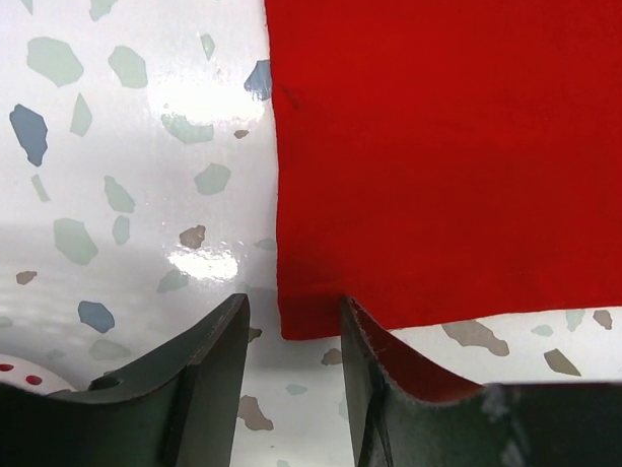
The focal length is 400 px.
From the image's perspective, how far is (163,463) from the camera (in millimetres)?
62

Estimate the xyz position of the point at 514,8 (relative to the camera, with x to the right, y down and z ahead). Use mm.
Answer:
(69, -76, 132)

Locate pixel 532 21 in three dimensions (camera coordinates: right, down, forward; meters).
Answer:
(0.075, -0.072, 0.133)

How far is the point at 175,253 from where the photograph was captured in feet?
0.50

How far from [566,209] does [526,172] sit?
2.1cm

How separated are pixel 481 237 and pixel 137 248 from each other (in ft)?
0.43

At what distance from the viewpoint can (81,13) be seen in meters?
0.14

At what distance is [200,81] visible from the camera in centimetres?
14.1

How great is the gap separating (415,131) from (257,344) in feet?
0.34

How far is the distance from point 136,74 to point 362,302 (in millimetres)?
118

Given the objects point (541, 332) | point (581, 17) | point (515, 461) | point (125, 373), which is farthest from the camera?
point (541, 332)

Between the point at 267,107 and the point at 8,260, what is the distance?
0.388 ft

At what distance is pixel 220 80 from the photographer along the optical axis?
0.463 feet

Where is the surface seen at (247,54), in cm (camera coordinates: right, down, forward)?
(-2.2, -6.3, 13.9)

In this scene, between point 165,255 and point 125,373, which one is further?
point 165,255

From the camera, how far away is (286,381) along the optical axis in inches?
6.43

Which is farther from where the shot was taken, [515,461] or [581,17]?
[581,17]

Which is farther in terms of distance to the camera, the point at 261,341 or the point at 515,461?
the point at 261,341

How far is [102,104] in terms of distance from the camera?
0.470 feet

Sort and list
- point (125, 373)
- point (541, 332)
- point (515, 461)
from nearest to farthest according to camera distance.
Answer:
point (515, 461)
point (125, 373)
point (541, 332)

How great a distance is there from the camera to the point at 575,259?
5.80 inches

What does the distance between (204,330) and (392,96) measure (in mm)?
100

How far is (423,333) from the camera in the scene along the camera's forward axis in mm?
158
